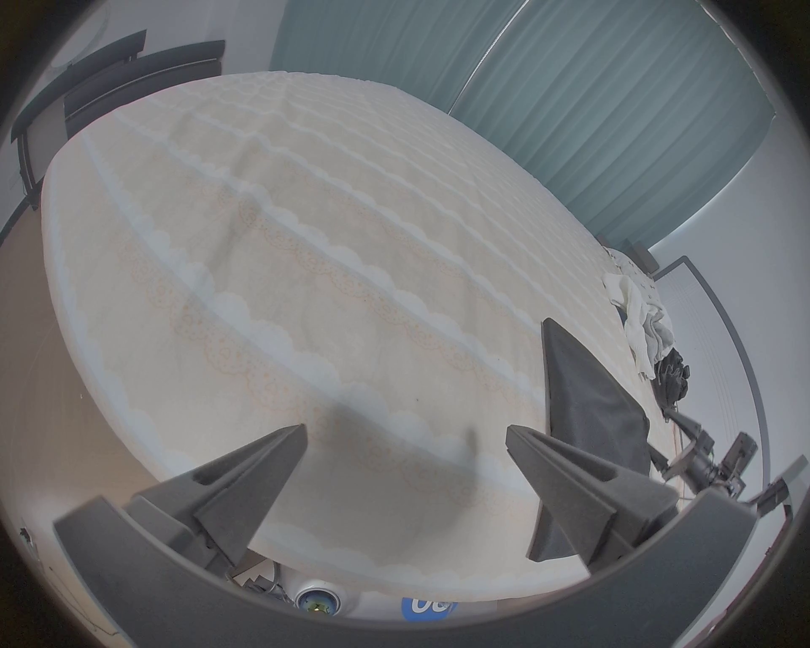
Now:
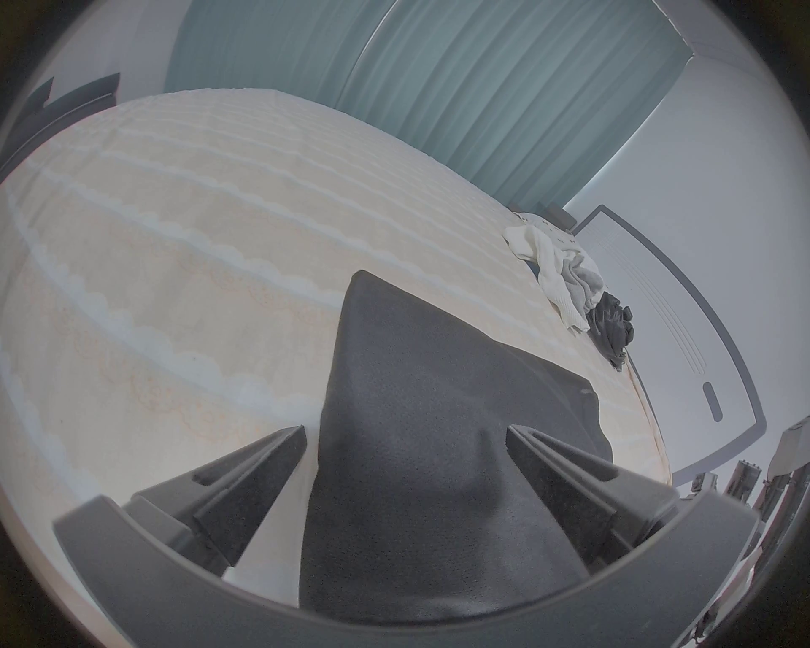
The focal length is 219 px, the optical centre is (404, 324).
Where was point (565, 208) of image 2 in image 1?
[650, 250]
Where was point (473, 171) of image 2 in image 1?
[570, 198]
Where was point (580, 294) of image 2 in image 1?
[654, 347]
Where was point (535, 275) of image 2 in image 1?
[622, 321]
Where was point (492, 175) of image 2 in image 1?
[587, 205]
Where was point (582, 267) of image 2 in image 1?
[660, 323]
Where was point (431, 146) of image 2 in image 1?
[532, 166]
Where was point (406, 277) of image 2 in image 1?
[563, 319]
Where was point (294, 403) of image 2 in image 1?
[539, 391]
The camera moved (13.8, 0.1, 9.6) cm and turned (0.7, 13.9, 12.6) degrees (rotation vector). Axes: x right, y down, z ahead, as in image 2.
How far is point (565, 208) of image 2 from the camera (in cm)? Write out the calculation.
Same point in image 1: (650, 250)
Lens distortion: too large to triangulate
Depth by eye ≈ 129.9 cm
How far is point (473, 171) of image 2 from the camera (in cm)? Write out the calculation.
Same point in image 1: (570, 198)
Lens distortion: too large to triangulate
Depth by eye ≈ 124.8 cm
